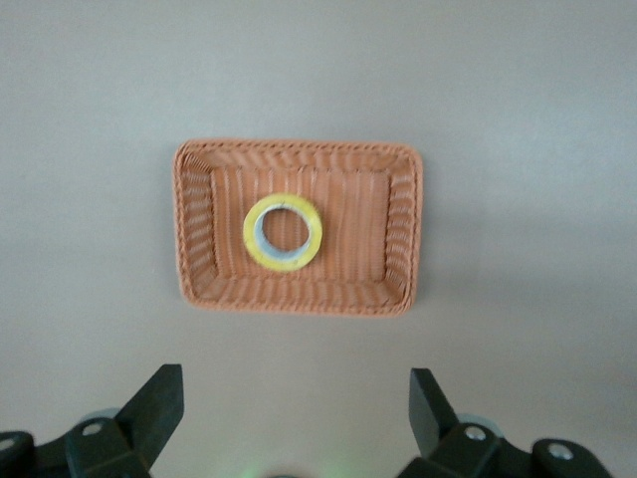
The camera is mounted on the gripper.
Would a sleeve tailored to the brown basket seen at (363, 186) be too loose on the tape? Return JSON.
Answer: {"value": "yes"}
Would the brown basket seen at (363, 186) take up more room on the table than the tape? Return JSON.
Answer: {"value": "yes"}
